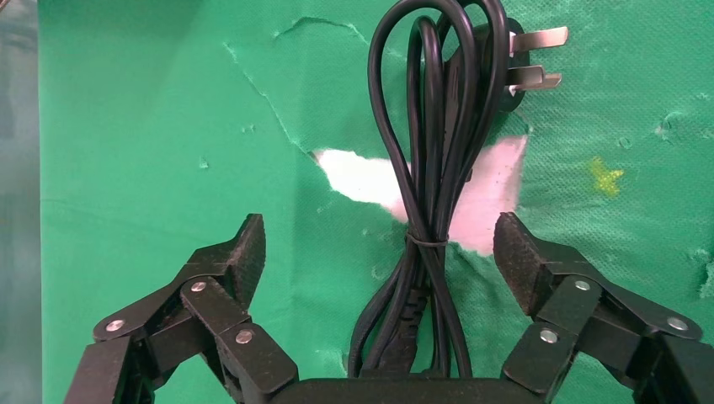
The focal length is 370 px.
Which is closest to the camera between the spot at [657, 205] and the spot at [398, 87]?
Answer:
spot at [657, 205]
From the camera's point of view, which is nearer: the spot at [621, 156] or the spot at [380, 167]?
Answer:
spot at [621, 156]
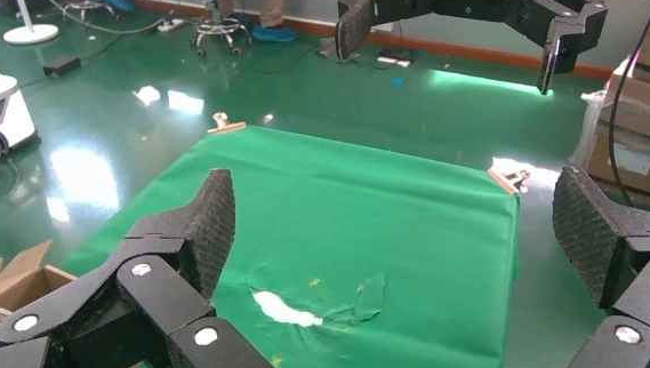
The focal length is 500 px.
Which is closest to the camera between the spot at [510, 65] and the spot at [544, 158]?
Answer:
spot at [544, 158]
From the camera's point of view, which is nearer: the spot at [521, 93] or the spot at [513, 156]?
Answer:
spot at [513, 156]
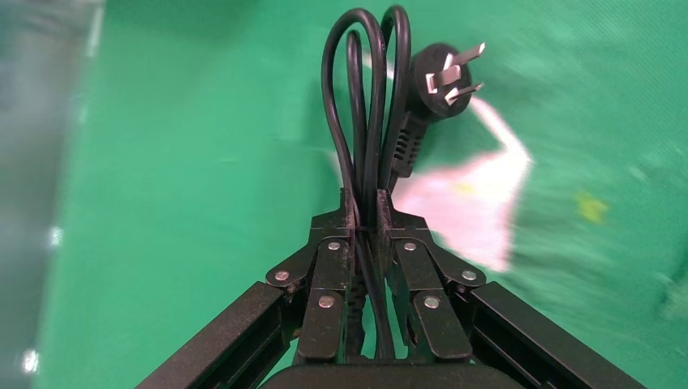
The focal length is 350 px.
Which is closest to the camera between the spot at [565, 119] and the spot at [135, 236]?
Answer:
spot at [565, 119]
